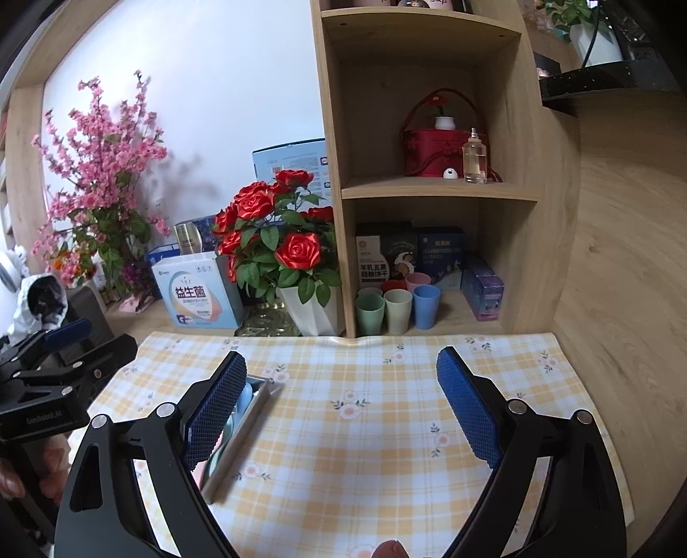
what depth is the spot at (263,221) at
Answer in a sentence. I'd say 18.4in.
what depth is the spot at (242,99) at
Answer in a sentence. I'd say 27.4in.
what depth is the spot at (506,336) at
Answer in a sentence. I'd say 21.6in.
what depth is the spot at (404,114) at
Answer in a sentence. I'd say 25.7in.
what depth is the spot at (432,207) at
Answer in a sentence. I'd say 30.7in.
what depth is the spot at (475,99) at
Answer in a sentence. I'd say 22.6in.
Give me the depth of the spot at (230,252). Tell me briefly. Somewhere near 18.9in.
